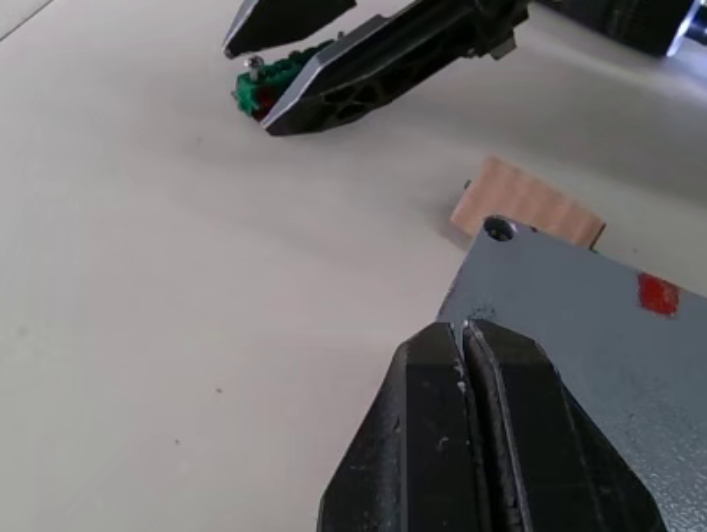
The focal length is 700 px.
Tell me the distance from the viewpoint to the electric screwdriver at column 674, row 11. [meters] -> 0.296 meters
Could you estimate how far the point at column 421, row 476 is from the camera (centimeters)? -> 6.2 centimeters
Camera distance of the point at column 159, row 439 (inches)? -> 7.3 inches
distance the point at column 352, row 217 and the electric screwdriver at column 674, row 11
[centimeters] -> 17.8 centimeters
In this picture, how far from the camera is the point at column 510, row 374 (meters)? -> 0.074 meters
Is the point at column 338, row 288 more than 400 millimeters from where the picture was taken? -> nope
